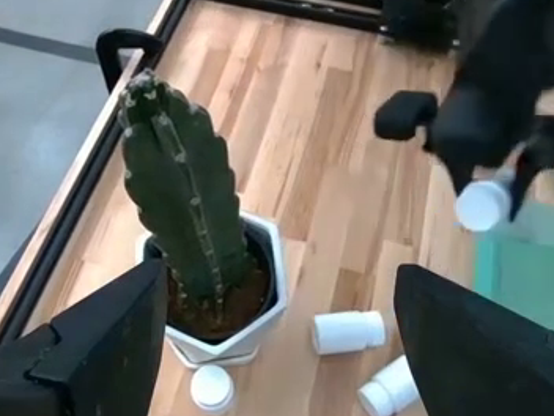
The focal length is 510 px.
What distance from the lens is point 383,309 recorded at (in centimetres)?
58.3

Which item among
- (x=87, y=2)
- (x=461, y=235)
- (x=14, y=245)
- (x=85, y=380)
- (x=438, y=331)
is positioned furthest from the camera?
(x=87, y=2)

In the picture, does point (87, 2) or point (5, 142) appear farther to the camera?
point (87, 2)

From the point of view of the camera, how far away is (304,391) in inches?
21.03

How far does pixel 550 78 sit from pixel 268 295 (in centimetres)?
26.9

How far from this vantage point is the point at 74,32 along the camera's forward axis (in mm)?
1922

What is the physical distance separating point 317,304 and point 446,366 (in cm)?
49.7

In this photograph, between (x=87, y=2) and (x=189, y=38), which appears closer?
(x=189, y=38)

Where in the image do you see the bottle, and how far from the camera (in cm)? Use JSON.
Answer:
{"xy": [483, 202], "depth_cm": 42.7}

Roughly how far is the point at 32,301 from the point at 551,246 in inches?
24.05

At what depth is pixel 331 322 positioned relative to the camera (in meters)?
0.536

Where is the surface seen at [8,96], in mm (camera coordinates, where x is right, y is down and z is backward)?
(-965, -399, -1759)

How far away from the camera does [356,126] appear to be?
2.327ft

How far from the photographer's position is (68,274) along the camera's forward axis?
22.70 inches

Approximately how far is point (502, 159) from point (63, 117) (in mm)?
1658

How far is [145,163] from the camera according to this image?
0.930 ft

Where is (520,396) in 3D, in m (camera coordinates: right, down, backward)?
(0.033, 0.026, -0.072)

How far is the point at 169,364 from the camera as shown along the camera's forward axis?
1.761 feet
